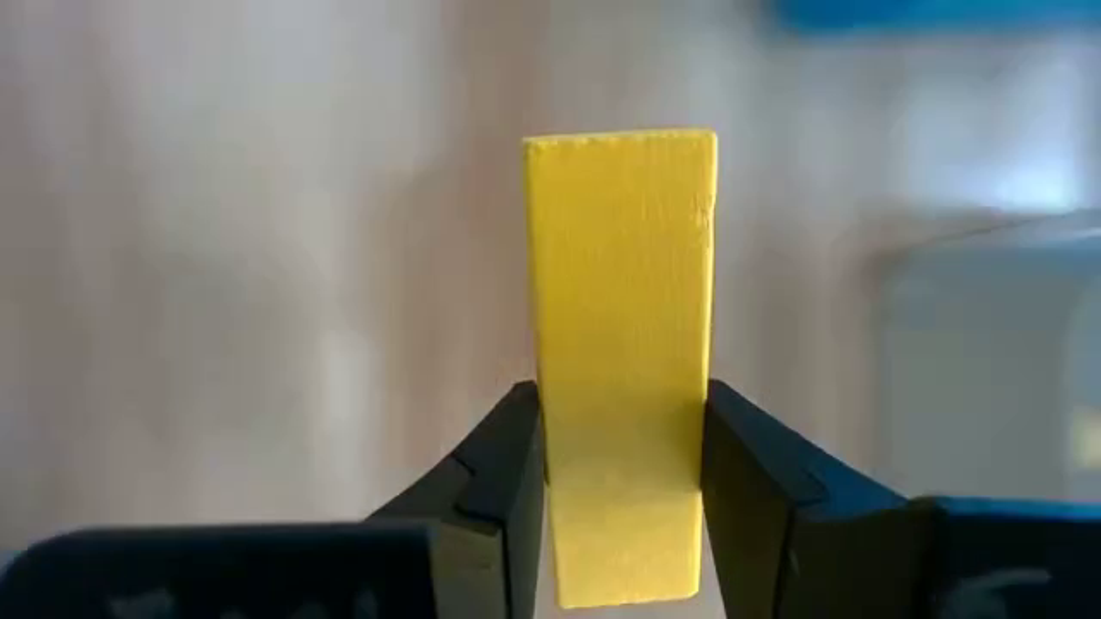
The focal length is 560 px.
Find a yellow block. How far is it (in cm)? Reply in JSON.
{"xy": [621, 186], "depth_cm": 8.3}
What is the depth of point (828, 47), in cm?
19.1
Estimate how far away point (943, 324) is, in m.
0.223
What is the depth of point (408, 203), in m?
0.162
